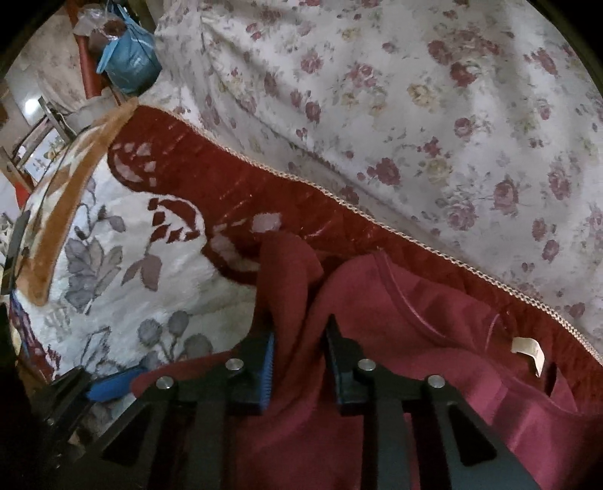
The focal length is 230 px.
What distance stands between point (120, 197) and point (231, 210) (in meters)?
0.179

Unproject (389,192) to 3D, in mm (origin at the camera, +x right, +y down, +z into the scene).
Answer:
(86, -64, 198)

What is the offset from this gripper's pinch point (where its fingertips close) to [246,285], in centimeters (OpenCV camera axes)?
(-4.3, -1.5, 5.6)

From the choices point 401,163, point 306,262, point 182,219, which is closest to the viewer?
point 306,262

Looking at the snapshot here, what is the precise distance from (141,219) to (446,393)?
0.357 m

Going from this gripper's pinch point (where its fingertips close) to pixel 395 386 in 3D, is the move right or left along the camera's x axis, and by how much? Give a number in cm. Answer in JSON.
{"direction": "right", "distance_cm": 3.3}

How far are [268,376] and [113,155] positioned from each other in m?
0.379

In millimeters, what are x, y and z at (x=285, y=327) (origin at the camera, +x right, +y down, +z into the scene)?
(-5, 31, 104)

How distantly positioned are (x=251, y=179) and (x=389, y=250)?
18.3 centimetres

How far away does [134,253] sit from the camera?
24.8cm

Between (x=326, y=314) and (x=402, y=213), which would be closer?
(x=326, y=314)

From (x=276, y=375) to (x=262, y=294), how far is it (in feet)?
0.135

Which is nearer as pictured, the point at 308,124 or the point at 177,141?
the point at 308,124

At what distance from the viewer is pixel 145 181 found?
10.52 inches

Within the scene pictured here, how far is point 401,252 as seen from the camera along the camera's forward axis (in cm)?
19.9

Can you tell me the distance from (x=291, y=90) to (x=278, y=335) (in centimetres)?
23.9

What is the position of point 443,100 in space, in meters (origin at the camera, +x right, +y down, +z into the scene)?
(0.118, -0.129, 0.126)

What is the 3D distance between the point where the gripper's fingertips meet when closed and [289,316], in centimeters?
2.6

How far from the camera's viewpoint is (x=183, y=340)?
0.524 ft

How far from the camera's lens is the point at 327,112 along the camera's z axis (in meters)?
0.193

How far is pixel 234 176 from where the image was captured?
0.910 ft

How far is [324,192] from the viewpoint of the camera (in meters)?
0.247

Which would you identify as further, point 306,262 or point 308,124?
point 308,124

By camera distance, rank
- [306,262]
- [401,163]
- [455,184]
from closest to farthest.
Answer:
[306,262]
[455,184]
[401,163]

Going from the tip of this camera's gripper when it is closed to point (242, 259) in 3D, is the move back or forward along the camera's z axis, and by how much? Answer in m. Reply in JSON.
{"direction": "forward", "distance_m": 0.068}

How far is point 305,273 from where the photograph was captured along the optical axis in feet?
0.396

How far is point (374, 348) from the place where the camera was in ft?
0.414
